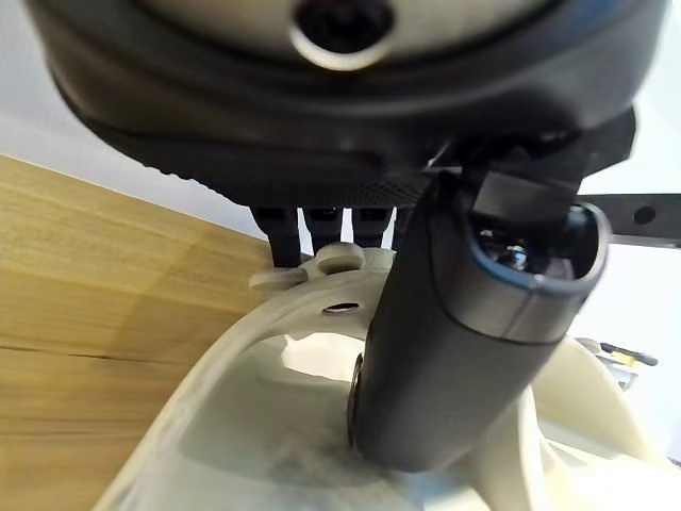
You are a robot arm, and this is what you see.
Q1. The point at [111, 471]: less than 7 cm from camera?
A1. No.

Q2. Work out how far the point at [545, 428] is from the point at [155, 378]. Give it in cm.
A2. 19.1 cm.

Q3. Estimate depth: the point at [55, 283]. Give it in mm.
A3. 152 mm.

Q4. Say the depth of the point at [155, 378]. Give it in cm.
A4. 16.7 cm.

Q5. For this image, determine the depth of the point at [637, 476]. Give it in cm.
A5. 12.3 cm.

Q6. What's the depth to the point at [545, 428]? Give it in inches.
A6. 5.7 in.

